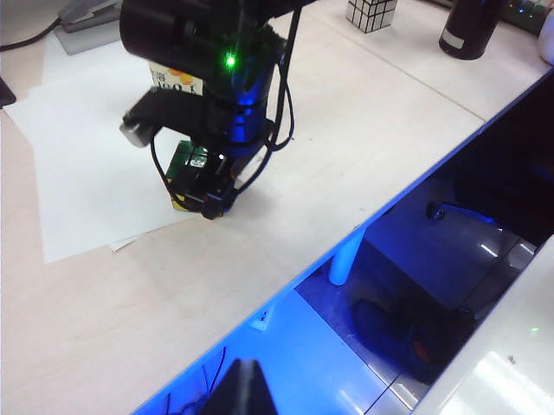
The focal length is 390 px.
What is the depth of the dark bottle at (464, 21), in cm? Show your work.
True size: about 7.2 cm
Edge pixels: (449, 15), (492, 34)
Size in the image = sqrt((492 - 449)^2 + (34 - 15)^2) = 47 px
Depth = focal length * true size / size in the image = 390 * 7.2 / 47 = 59.7 cm
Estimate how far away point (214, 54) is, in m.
0.287
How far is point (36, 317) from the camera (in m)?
0.376
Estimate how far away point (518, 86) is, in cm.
60.7
